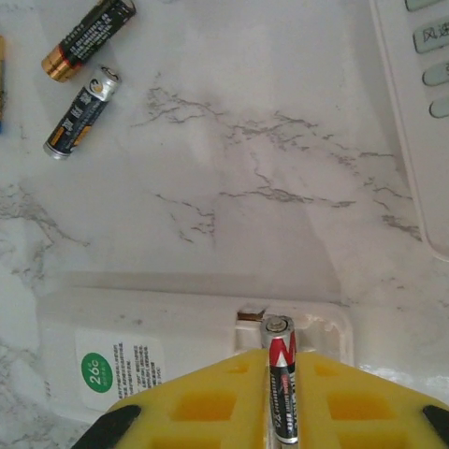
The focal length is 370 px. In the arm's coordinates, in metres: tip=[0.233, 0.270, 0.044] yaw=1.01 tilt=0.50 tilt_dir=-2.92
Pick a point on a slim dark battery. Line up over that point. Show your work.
Slim dark battery: at (277, 329)
Going straight down, the gripper lands at: (312, 334)
Gap right in the image ≈ -0.008 m
Gap up in the image ≈ 0.005 m
Image right, in the arm's axes = (cos(yaw), sin(yaw)) = (cos(1.01), sin(1.01)) = (0.532, 0.847)
Image up, in the arm's axes = (-sin(yaw), cos(yaw)) = (-0.847, 0.532)
Move = gap right * image right + gap up * image up = -0.008 * (0.532, 0.847) + 0.005 * (-0.847, 0.532) = (-0.008, -0.004) m
Target = tip + move = (0.233, 0.270) + (-0.008, -0.004) = (0.225, 0.266) m
Length of the move = sqrt((-0.008)^2 + (-0.004)^2) = 0.009 m
Already lined up (within 0.02 m)? 0.009 < 0.02, so yes
